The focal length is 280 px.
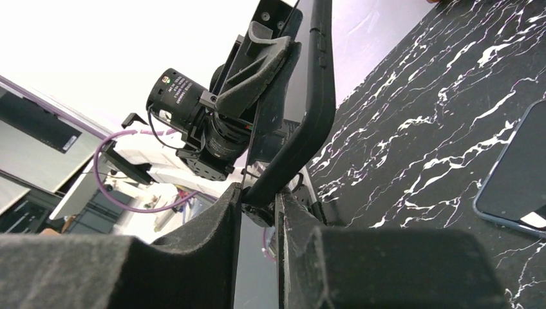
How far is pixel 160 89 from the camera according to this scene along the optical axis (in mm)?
288

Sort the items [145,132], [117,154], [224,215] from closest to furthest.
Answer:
[224,215], [145,132], [117,154]

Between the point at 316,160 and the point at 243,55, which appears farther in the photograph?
the point at 316,160

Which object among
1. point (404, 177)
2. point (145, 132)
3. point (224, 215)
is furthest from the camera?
point (145, 132)

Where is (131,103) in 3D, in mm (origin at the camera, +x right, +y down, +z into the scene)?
(-368, -138, 717)

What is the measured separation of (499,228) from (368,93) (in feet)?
1.327

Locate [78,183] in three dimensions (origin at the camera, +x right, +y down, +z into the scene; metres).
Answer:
(-0.590, 0.078, 0.834)

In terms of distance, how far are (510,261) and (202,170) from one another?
1.130ft

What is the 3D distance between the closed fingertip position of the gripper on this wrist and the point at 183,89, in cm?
19.1

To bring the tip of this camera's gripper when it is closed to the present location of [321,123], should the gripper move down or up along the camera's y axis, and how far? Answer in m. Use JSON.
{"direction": "up", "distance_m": 0.029}

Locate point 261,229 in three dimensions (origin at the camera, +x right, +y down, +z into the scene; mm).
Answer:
(-28, 168, 651)

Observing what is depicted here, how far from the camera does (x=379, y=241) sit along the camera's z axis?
0.110 ft

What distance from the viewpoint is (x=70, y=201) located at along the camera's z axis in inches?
32.88

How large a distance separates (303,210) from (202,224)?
37mm

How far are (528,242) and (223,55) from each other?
64.2cm

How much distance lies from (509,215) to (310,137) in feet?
0.900

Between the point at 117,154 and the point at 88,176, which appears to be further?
the point at 88,176

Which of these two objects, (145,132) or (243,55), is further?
(145,132)

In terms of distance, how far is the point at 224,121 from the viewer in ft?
0.761

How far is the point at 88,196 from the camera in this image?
91.9 centimetres

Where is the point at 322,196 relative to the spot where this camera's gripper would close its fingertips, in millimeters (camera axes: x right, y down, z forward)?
(102, 57, 389)

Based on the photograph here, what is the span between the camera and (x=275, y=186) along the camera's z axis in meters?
0.123

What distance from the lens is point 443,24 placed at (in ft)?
1.771

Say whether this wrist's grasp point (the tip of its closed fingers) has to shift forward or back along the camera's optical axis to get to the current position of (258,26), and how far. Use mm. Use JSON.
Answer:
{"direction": "forward", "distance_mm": 101}

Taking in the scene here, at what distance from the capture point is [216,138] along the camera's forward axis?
304 mm

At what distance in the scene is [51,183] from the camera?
2.609m

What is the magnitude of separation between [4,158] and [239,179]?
3118mm
